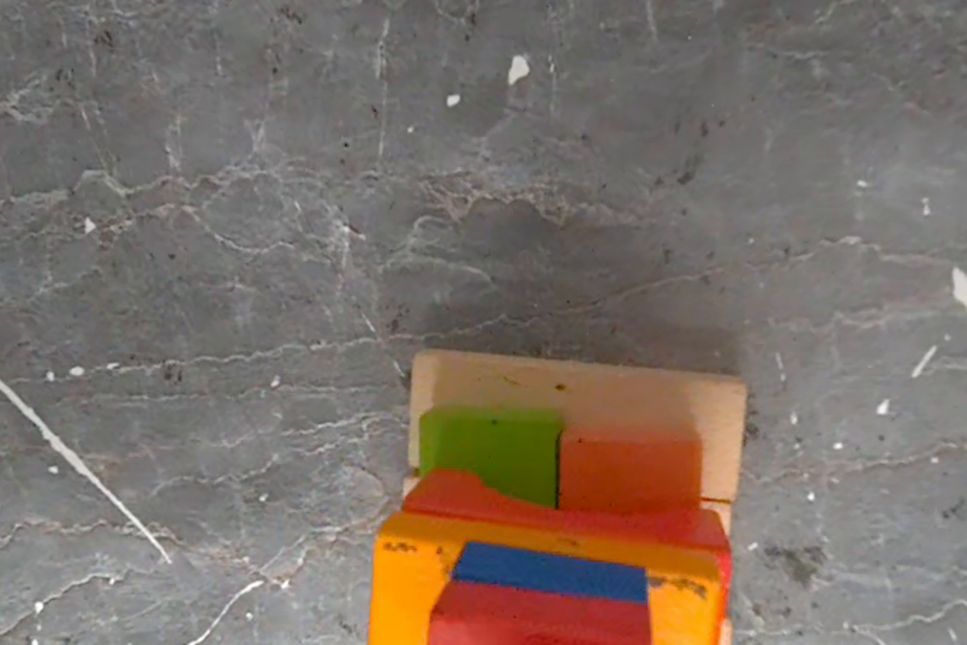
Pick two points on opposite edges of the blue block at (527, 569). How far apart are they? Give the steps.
Real span ~ 2.9 cm
Opposite edges: (456, 560), (646, 584)
Span in the image = sqrt((646 - 456)**2 + (584 - 560)**2) = 192 px
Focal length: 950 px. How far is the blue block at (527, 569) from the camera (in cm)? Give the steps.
Depth = focal length * real span / span in the image = 950 * 2.9 / 192 = 14.3 cm
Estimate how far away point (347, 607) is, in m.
0.24
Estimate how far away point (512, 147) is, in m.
0.22
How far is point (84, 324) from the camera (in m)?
0.24
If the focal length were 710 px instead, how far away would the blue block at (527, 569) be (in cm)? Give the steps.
Depth = focal length * real span / span in the image = 710 * 2.9 / 192 = 10.7 cm
